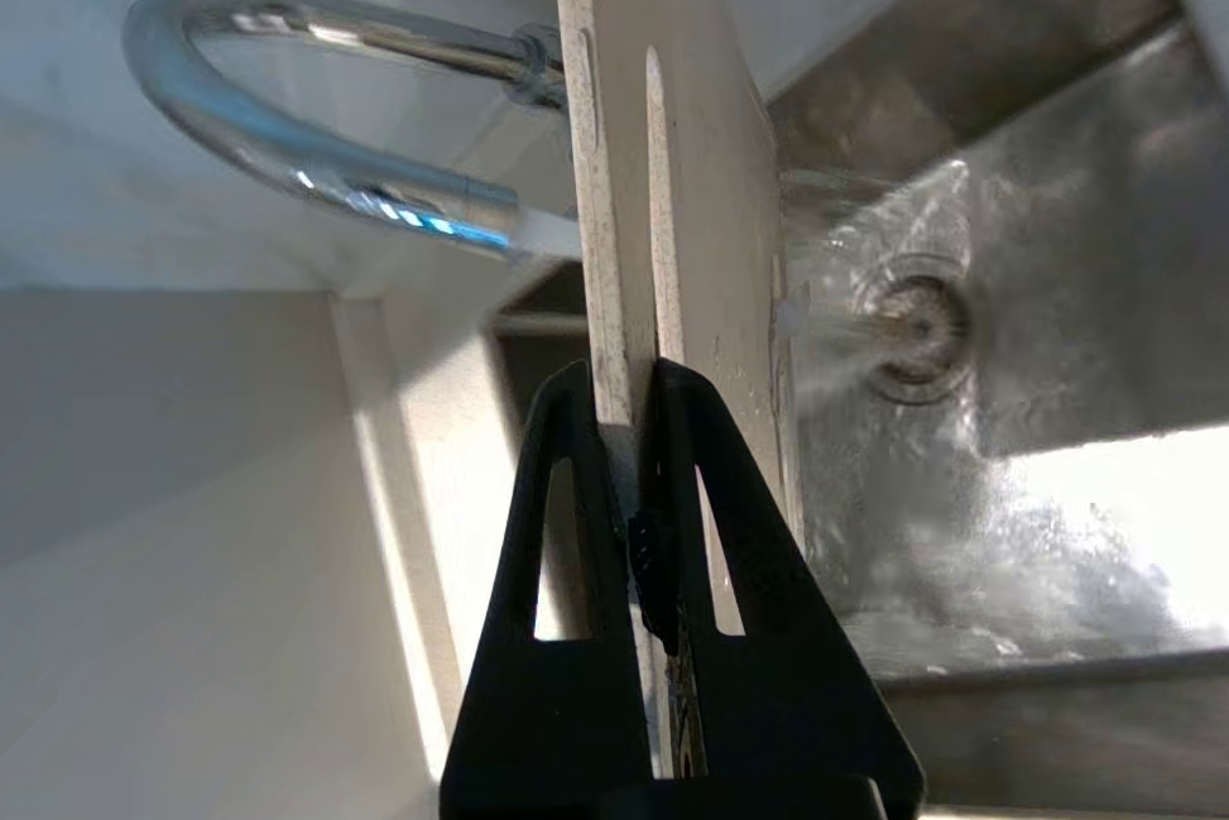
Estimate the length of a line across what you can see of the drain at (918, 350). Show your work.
True size ≈ 11.9 cm
Opposite edges: (909, 255), (924, 403)
Size in the image = √((924 − 909)² + (403 − 255)²) = 149 px
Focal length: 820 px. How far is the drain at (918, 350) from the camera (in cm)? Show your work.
Depth = focal length × true size ÷ size in the image = 820 × 11.9 ÷ 149 = 65.5 cm
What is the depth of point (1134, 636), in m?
0.528
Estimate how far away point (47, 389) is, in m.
0.661
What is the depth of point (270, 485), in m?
0.746
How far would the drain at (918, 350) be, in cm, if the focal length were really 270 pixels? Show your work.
Depth = focal length × true size ÷ size in the image = 270 × 11.9 ÷ 149 = 21.6 cm
